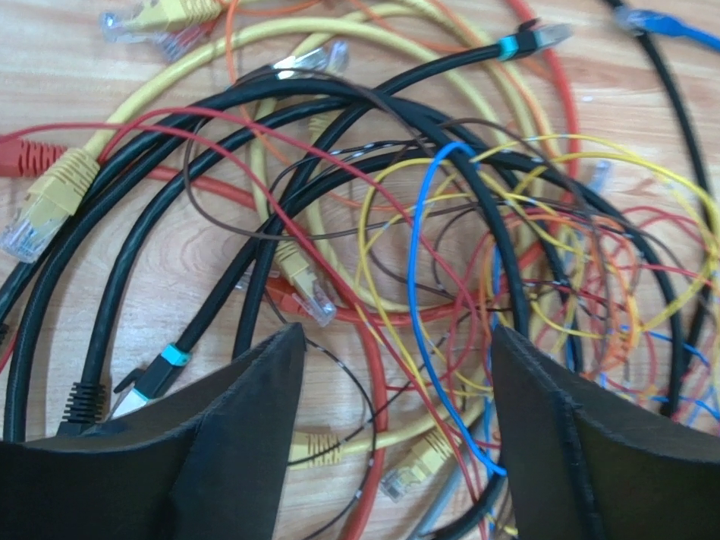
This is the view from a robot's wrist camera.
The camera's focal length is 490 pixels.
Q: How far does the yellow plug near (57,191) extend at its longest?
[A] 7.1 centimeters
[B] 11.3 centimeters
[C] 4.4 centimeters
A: [C]
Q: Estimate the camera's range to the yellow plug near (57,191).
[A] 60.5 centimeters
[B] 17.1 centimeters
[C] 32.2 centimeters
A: [B]
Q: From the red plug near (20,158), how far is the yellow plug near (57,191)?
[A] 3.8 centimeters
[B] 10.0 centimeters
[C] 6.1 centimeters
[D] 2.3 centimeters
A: [D]
